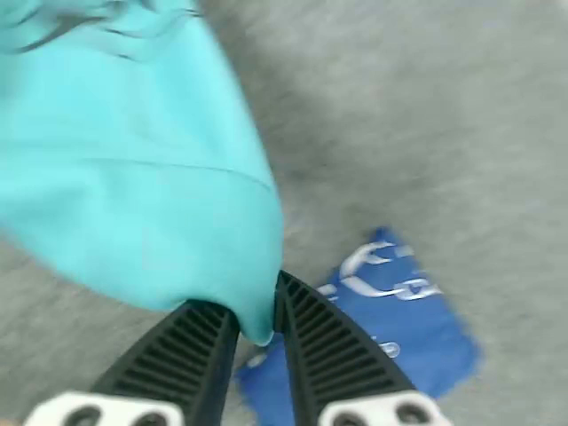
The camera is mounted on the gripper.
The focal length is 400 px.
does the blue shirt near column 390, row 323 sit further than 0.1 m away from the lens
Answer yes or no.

yes

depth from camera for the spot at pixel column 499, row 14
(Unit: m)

0.334 m

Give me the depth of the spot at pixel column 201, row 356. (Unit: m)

0.092 m

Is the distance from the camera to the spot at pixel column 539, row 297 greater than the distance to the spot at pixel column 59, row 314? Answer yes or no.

yes

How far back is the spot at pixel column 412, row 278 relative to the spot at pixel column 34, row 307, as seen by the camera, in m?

0.059 m

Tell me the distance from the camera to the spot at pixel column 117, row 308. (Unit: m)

0.273 m

